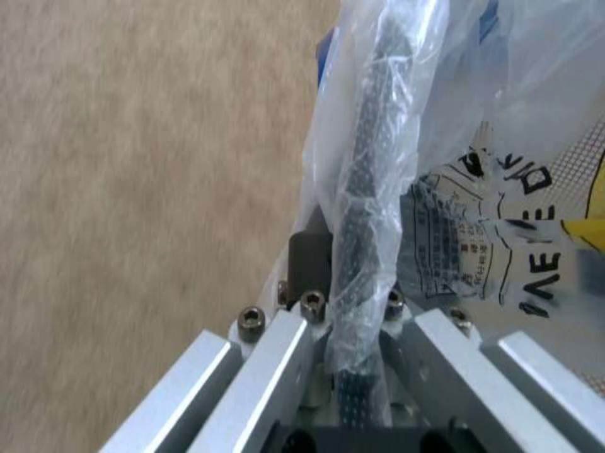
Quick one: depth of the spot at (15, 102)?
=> 407 millimetres
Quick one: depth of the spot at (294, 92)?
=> 532 millimetres
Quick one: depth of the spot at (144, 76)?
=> 459 millimetres
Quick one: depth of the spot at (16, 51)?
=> 424 millimetres
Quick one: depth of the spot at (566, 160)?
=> 198 millimetres
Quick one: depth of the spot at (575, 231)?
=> 203 millimetres
